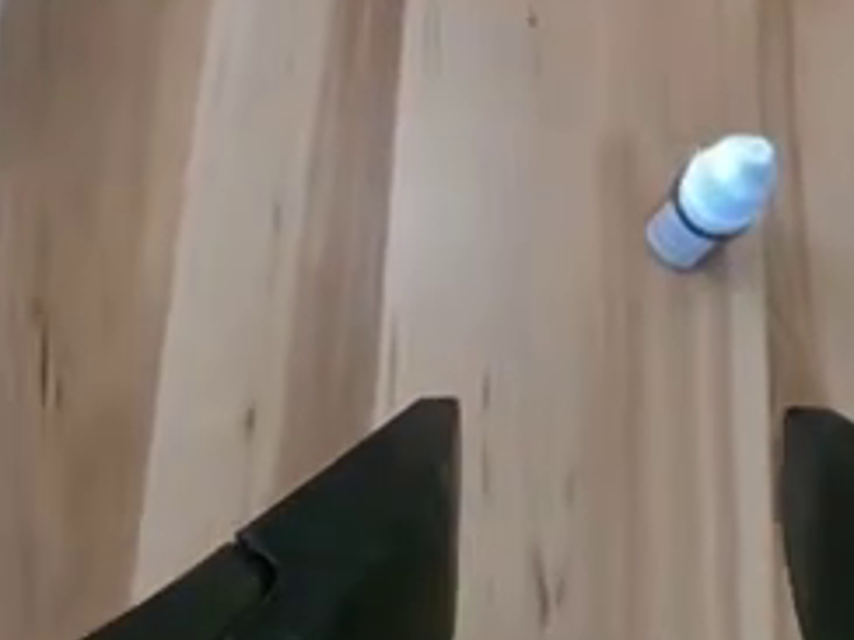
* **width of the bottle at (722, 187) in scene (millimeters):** 18
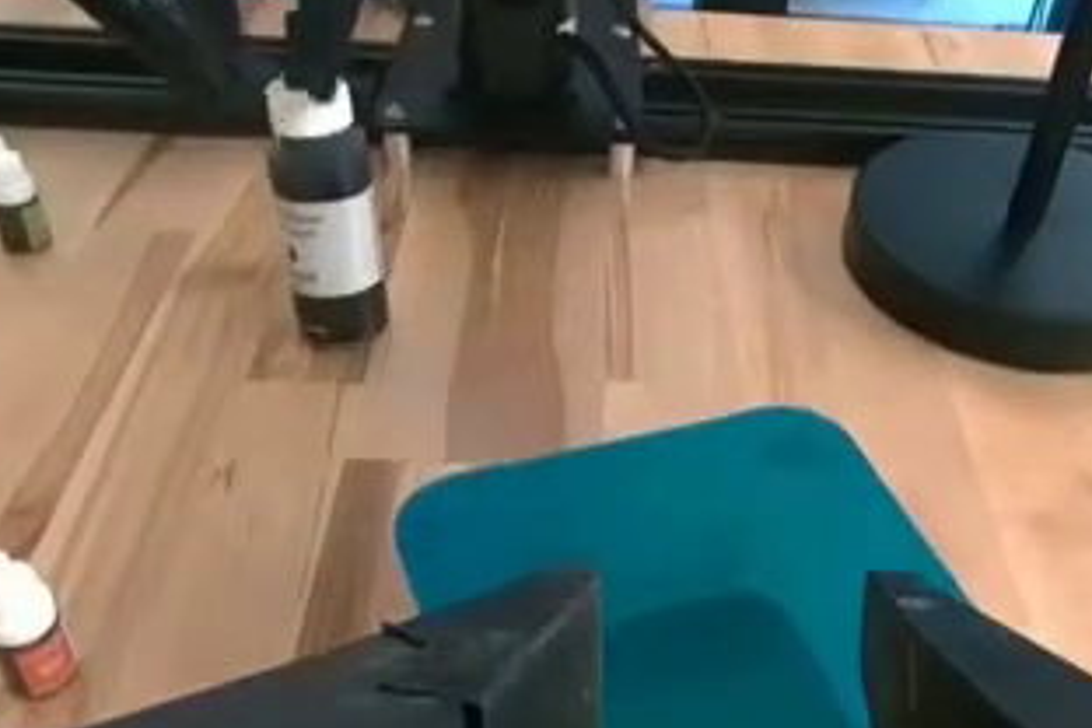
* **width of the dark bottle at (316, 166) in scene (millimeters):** 31
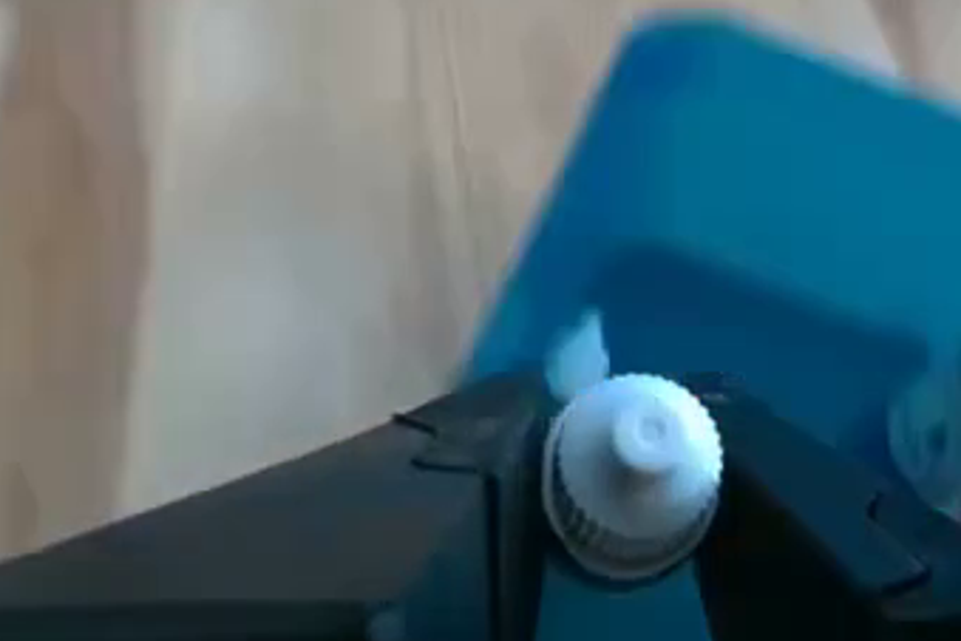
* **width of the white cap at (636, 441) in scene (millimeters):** 16
